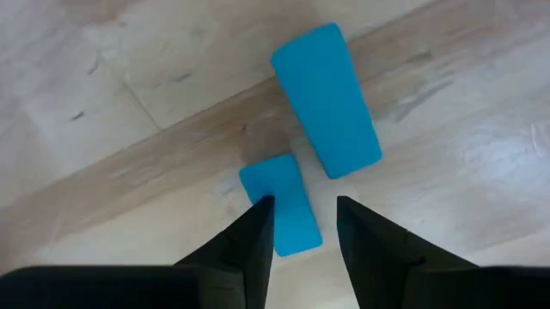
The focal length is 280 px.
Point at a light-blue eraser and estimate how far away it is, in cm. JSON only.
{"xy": [312, 63], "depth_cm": 7.7}
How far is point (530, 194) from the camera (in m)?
0.143
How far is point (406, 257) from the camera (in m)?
0.060
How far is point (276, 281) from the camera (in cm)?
15.5
